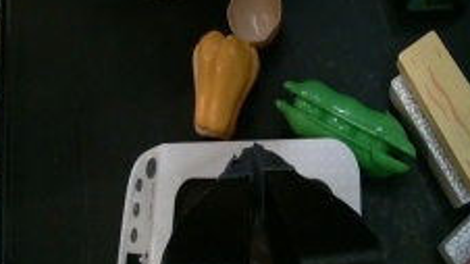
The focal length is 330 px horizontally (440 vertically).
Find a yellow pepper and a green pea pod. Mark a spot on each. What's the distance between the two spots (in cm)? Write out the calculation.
Yellow pepper: pixel (225, 67), depth ≈ 23.2 cm
Green pea pod: pixel (381, 148), depth ≈ 20.4 cm
Offset in the image plane ≈ 10.7 cm
Depth offset = 23.2 − 20.4 = 2.8 cm
Total distance = √(offset in the image plane² + depth offset²) = √(10.7² + 2.8²) = 11.1 cm
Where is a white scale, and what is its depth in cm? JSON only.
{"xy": [157, 177], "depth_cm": 24.7}
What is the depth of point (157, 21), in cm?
31.2
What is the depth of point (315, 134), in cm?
21.4
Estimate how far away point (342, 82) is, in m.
0.24
